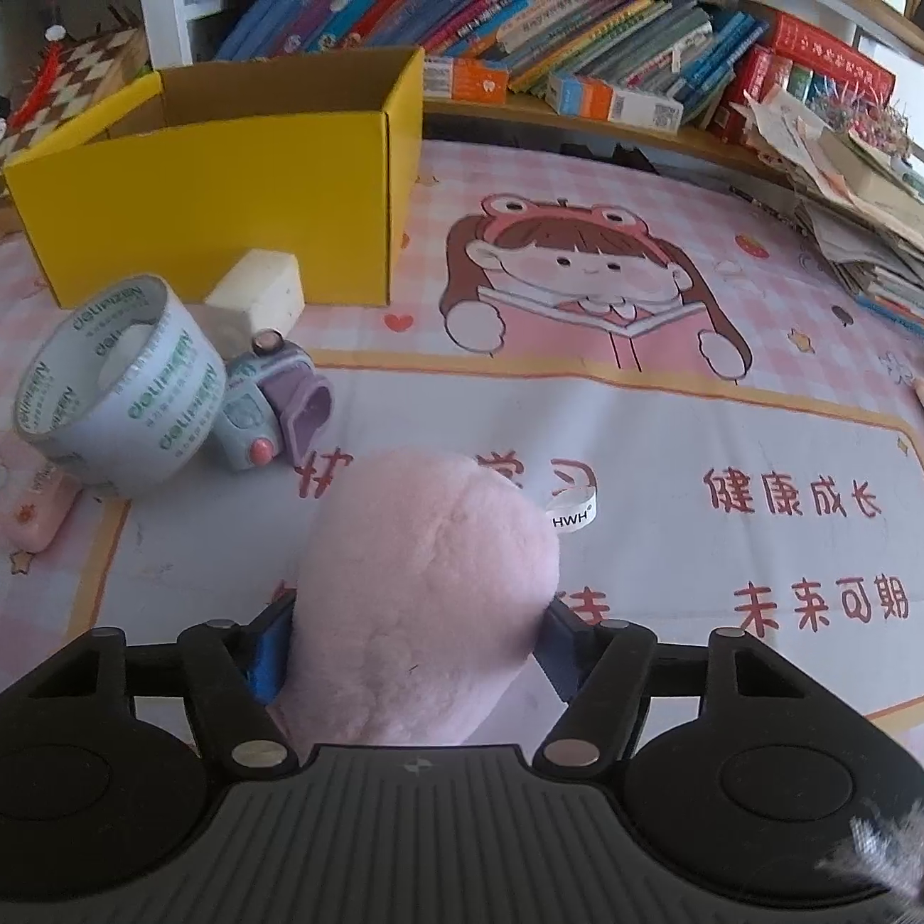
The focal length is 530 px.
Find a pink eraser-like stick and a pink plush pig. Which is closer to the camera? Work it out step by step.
Pink eraser-like stick: pixel (43, 505), depth ≈ 19.1 cm
Pink plush pig: pixel (430, 566), depth ≈ 10.8 cm
Depths: 10.8 < 19.1
Closer to the camera: pink plush pig
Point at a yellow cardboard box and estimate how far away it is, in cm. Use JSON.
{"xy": [197, 165], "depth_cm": 21.6}
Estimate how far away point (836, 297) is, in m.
0.352
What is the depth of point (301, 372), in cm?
21.8
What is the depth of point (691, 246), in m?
0.365
